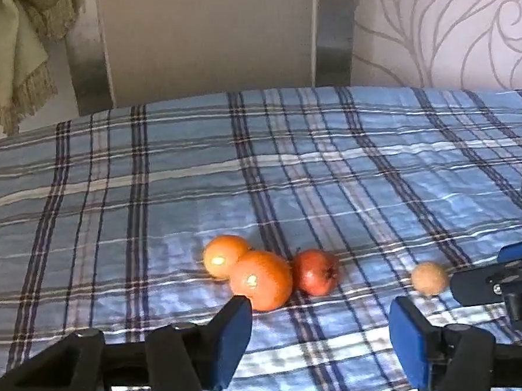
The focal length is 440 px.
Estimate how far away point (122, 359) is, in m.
0.084
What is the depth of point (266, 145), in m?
0.437
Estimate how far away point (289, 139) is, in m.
0.449
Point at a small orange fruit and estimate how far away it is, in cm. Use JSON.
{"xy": [262, 276], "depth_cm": 25.7}
